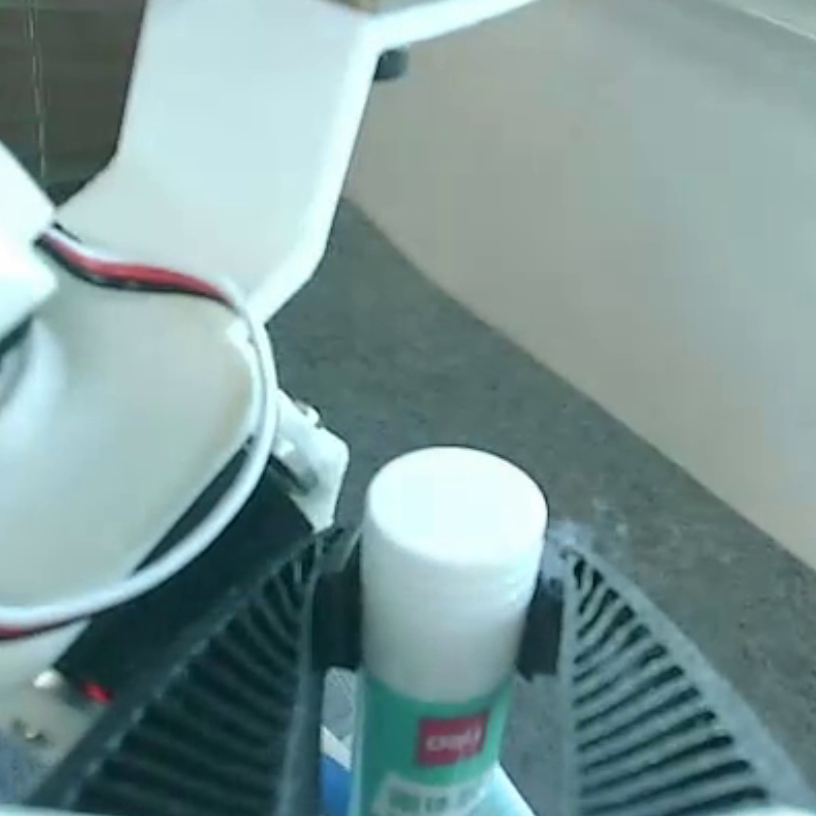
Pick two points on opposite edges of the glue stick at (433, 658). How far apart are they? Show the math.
Physical size ≈ 1.9 cm
Opposite edges: (362, 655), (514, 663)
Size in pixels = sqrt((514 - 362)^2 + (663 - 655)^2) = 152 px
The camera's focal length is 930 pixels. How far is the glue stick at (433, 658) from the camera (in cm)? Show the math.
Distance from the camera = focal length * physical size / size in pixels = 930 * 1.9 / 152 = 11.6 cm
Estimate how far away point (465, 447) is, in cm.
50.9
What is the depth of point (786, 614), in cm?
45.1
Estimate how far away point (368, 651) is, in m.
0.116
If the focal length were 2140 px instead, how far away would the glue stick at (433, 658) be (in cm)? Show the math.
Distance from the camera = focal length * physical size / size in pixels = 2140 * 1.9 / 152 = 26.8 cm
